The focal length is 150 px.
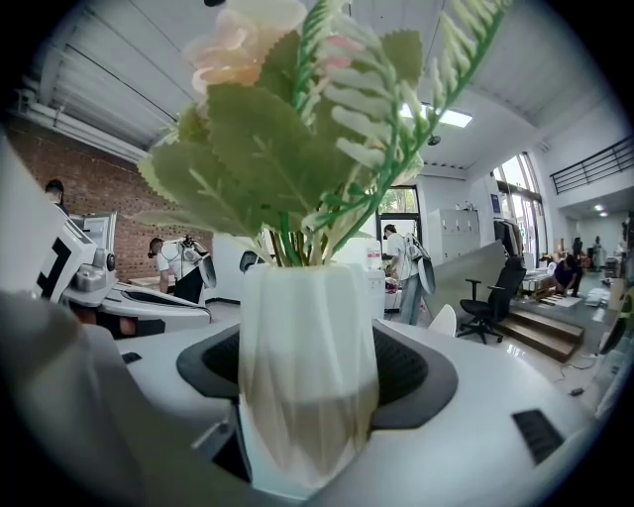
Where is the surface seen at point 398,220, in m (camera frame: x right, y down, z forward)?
(1.697, -0.602, 2.806)

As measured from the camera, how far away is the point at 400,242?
1686 millimetres

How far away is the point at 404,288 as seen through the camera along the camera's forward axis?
5.540 feet

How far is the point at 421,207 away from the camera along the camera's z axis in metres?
2.63

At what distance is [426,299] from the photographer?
1.68m

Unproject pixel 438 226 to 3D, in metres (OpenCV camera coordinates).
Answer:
(2.053, -0.393, 2.084)

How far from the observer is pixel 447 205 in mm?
2375

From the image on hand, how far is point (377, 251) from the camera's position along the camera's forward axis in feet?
7.45

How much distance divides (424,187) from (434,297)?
7.049 ft

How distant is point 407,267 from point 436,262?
42.58 inches

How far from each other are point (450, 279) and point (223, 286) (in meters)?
4.34

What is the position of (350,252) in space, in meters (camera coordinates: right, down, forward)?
(0.691, 0.046, 2.958)

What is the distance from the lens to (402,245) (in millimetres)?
1670

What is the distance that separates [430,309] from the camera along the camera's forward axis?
1.63m

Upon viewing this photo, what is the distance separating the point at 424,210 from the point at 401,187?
68.5 centimetres

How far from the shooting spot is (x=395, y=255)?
1.74 metres
